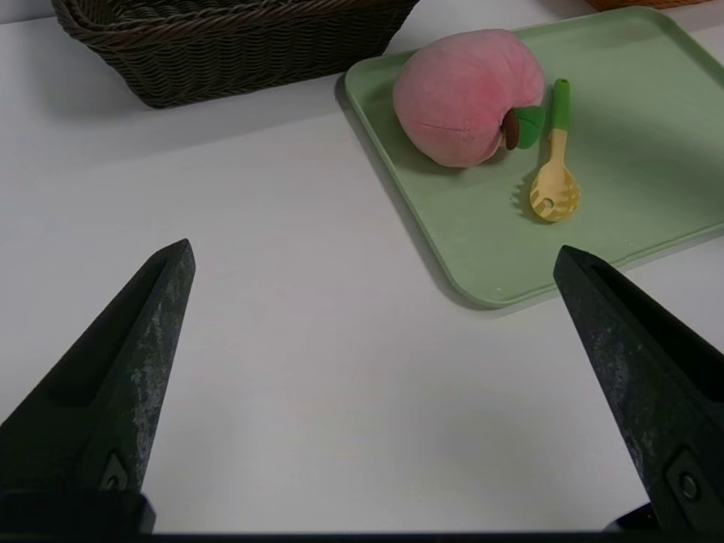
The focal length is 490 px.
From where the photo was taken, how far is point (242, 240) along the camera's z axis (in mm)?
360

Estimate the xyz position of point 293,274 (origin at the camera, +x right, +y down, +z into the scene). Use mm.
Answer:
(-50, 2, 350)

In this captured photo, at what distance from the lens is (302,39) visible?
0.39 m

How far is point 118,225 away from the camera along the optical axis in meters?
0.35

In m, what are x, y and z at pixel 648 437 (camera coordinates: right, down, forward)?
(0.053, 0.031, 0.092)

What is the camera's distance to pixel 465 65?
351 millimetres

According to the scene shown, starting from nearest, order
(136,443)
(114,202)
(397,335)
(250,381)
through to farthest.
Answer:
(136,443), (250,381), (397,335), (114,202)

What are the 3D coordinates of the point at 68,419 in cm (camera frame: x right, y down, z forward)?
(-4.3, 2.2, 6.9)

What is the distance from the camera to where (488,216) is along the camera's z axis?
0.39 metres

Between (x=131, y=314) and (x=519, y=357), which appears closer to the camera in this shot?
(x=131, y=314)

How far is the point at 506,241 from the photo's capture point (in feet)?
1.25

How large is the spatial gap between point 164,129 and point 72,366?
373mm

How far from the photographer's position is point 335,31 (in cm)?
39.6

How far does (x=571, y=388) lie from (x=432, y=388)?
0.10 meters

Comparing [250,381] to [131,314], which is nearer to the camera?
[131,314]

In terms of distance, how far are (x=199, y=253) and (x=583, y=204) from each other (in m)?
0.31

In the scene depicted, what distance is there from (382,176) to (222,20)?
165 millimetres

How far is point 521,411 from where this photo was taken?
320mm

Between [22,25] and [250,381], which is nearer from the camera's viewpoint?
[250,381]

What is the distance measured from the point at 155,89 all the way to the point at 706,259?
462 mm

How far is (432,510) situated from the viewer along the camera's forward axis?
0.28 metres

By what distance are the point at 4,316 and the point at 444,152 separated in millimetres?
334

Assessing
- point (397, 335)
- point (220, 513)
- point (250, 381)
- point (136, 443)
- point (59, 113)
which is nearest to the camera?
point (136, 443)
